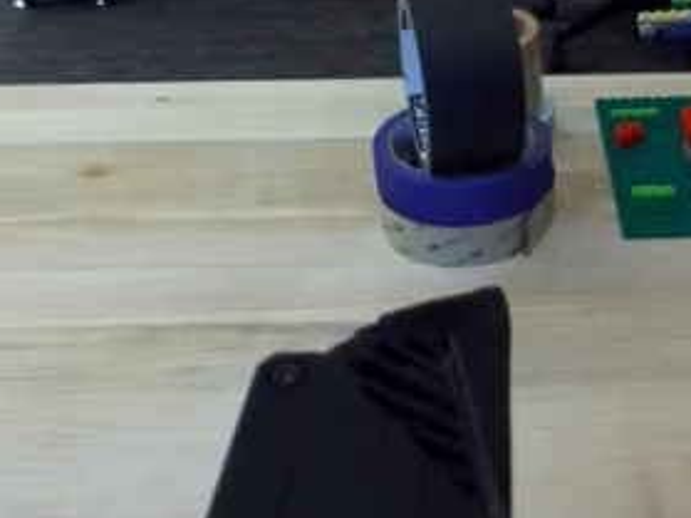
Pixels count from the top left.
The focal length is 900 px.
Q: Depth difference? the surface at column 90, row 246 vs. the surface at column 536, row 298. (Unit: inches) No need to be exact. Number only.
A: 3
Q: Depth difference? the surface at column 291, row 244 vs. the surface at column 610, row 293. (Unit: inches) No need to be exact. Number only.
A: 3
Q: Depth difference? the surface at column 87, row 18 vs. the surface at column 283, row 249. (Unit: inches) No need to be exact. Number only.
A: 109
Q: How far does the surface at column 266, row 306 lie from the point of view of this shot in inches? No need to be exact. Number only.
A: 19
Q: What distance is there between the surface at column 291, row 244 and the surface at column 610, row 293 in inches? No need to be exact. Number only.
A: 7
